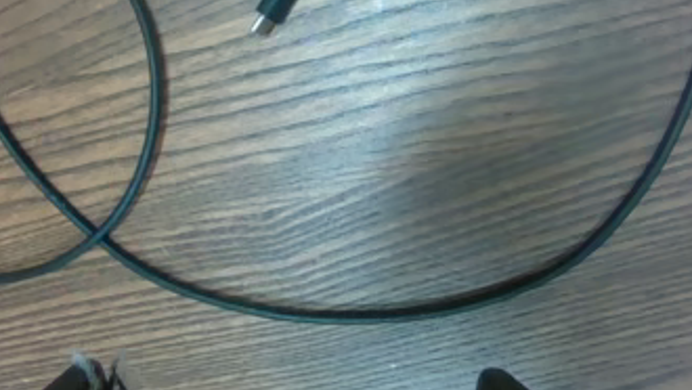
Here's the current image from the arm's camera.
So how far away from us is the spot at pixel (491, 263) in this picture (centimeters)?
Approximately 25.1 centimeters.
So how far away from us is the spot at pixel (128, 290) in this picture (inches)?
Approximately 10.8 inches.
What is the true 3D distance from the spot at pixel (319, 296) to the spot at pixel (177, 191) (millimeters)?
approx 69 millimeters
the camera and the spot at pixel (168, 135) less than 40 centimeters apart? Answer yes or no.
Yes.
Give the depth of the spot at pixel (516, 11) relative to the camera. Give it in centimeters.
That's 23.3 centimeters.
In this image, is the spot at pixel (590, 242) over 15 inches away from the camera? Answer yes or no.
No.
